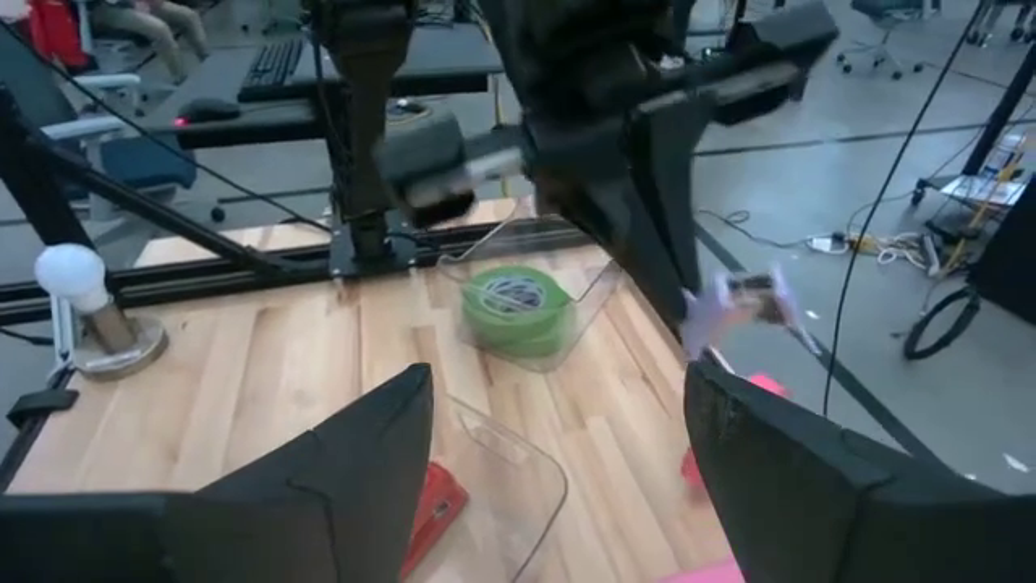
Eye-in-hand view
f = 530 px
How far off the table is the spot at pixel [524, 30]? About 16.3 in
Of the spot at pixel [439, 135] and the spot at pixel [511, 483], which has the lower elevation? The spot at pixel [511, 483]
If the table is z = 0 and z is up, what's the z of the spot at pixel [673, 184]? About 14.6 in
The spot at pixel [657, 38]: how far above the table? About 16.2 in
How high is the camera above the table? About 18.1 in
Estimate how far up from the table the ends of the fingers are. About 14.8 in
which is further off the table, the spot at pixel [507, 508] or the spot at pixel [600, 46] The spot at pixel [600, 46]
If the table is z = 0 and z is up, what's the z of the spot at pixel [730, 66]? About 15.8 in
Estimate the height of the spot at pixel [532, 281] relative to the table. About 2.0 in
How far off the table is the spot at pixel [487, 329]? About 1.3 in
